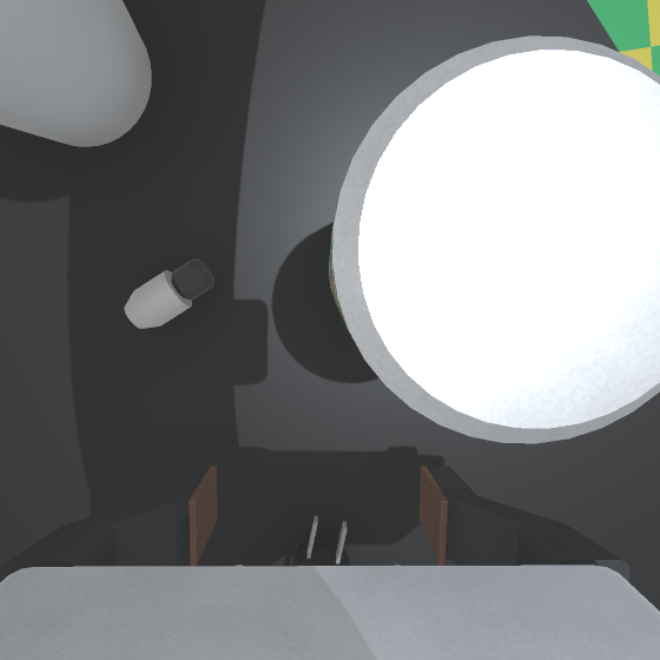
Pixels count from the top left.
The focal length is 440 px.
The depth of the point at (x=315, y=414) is 0.20 meters.
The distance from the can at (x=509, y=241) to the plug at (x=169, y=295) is 0.14 meters.
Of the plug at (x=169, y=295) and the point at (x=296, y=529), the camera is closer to the plug at (x=169, y=295).
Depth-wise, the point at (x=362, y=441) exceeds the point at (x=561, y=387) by 0.13 meters.
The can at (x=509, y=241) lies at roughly 0.07 meters from the camera.
